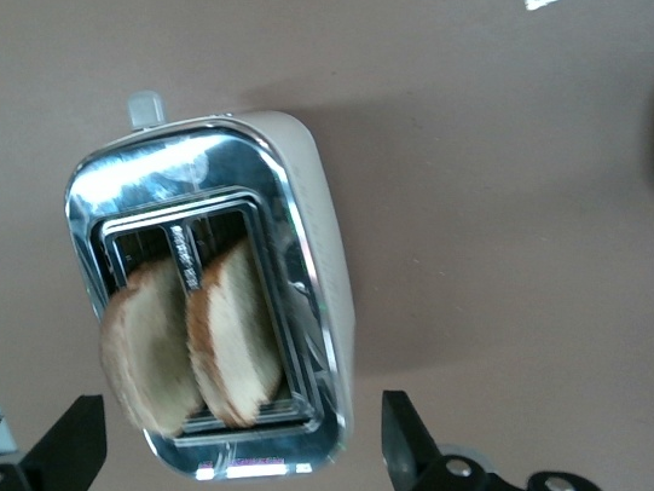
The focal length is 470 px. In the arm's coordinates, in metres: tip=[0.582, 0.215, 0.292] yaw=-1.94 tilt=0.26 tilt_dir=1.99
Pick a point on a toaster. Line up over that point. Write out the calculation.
Toaster: pixel (308, 235)
Where the gripper would land: (294, 276)
Offset right in the picture: about 0.008 m
Offset up in the picture: about 0.024 m
Picture right, in the arm's axes = (cos(yaw), sin(yaw)) = (cos(-1.94), sin(-1.94)) = (-0.361, -0.933)
Picture up, in the arm's axes = (-sin(yaw), cos(yaw)) = (0.933, -0.361)
Move = offset right * picture right + offset up * picture up = 0.008 * (-0.361, -0.933) + 0.024 * (0.933, -0.361) = (0.020, -0.016) m
Goal = tip + move = (0.582, 0.215) + (0.020, -0.016) = (0.602, 0.199) m
Distance to move = sqrt(0.020^2 + (-0.016)^2) = 0.026 m
Lined up before the move (within 0.02 m)? 0.026 >= 0.02, so no
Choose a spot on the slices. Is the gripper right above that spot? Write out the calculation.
Slices: pixel (195, 348)
Where the gripper would land: (294, 276)
Offset right in the picture: about -0.049 m
Offset up in the picture: about -0.028 m
Picture right, in the arm's axes = (cos(yaw), sin(yaw)) = (cos(-1.94), sin(-1.94)) = (-0.361, -0.933)
Picture up, in the arm's axes = (-sin(yaw), cos(yaw)) = (0.933, -0.361)
Move = offset right * picture right + offset up * picture up = -0.049 * (-0.361, -0.933) + (-0.028) * (0.933, -0.361) = (-0.008, 0.056) m
Goal = tip + move = (0.582, 0.215) + (-0.008, 0.056) = (0.574, 0.271) m
Distance to move = sqrt((-0.008)^2 + 0.056^2) = 0.057 m
Lined up (within 0.02 m)? 0.057 >= 0.02, so no
